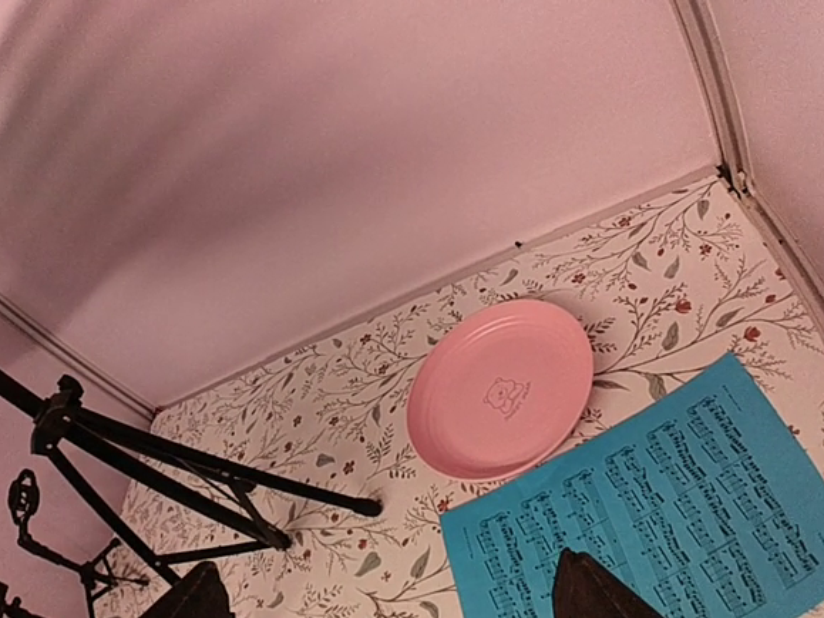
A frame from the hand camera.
### For the tripod at 60,416 to be kept by the crop, which half of the frame should be trimmed off, right or left?
Right

### If a pointer landed on the tripod at 60,416 when it was meant for the blue page at 695,499, which direction would correct it, right or left?
Right

